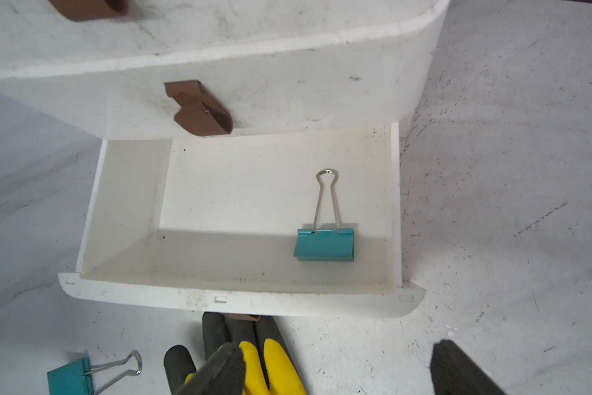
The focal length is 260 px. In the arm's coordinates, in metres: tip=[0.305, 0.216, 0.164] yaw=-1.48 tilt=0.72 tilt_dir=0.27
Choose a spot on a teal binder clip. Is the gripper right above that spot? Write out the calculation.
Teal binder clip: pixel (322, 244)
Spot straight below the gripper: (353, 321)
Gap right in the image ≈ -0.031 m
Gap up in the image ≈ 0.051 m
Image right, in the arm's axes = (cos(yaw), sin(yaw)) = (cos(-1.48), sin(-1.48)) = (0.091, -0.996)
Image up, in the arm's axes = (-sin(yaw), cos(yaw)) = (0.996, 0.091)
Move = gap right × image right + gap up × image up = -0.031 × (0.091, -0.996) + 0.051 × (0.996, 0.091) = (0.048, 0.036) m
New position = tip + move = (0.305, 0.216) + (0.048, 0.036) = (0.353, 0.252) m
Distance to move = √(0.048² + 0.036²) = 0.060 m
Lined up (within 0.02 m)? 0.060 ≥ 0.02, so no
